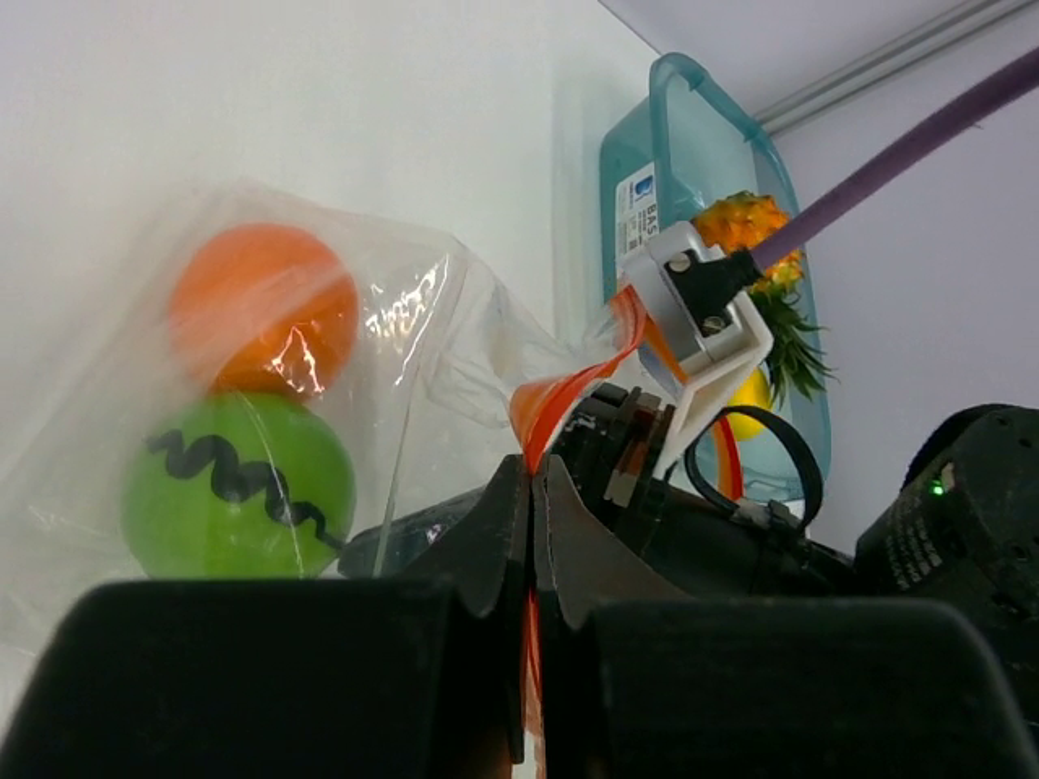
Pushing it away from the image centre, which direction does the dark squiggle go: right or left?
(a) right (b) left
(b) left
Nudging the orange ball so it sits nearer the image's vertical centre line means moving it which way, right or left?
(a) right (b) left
(a) right
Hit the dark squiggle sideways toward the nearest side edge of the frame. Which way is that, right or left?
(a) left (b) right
(a) left
